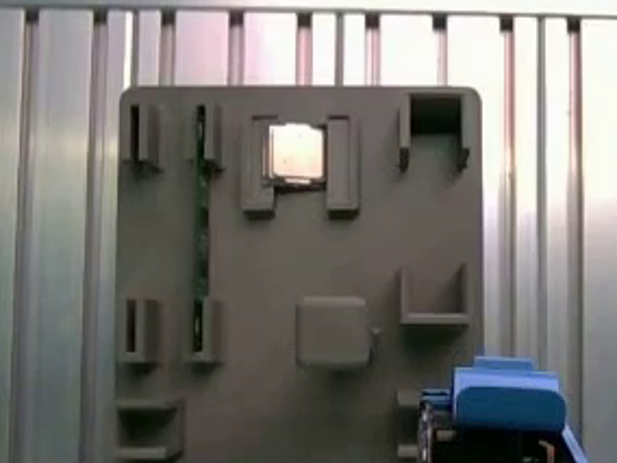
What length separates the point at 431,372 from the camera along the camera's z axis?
47.4 centimetres

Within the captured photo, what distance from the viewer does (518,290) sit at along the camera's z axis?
483 mm

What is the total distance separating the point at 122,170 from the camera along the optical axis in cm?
50.9

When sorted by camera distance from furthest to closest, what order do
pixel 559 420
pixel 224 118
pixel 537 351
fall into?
1. pixel 224 118
2. pixel 537 351
3. pixel 559 420

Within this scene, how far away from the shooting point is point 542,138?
19.59 inches

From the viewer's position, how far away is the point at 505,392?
12.9 centimetres

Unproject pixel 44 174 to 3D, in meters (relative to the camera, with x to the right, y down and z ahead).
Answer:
(-0.149, -0.031, 0.523)

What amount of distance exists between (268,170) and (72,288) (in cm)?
13.1

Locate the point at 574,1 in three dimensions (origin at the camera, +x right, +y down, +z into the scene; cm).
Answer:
(15.8, -13.7, 50.9)

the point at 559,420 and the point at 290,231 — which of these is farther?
the point at 290,231

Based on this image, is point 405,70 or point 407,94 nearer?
point 407,94

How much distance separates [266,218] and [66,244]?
11.6 cm

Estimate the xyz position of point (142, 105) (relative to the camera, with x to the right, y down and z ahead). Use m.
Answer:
(-0.088, -0.067, 0.493)

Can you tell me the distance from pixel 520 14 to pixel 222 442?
0.992ft

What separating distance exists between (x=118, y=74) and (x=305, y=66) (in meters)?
0.108

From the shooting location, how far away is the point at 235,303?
0.490 meters

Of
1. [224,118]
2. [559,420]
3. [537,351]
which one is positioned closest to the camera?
[559,420]

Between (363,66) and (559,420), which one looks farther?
(363,66)

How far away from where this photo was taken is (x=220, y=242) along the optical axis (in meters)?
0.496

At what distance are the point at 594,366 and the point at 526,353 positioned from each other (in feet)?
0.130

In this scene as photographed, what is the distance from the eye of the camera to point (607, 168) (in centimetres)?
49.0

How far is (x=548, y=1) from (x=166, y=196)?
0.822 ft

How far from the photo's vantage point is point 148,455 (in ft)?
1.471
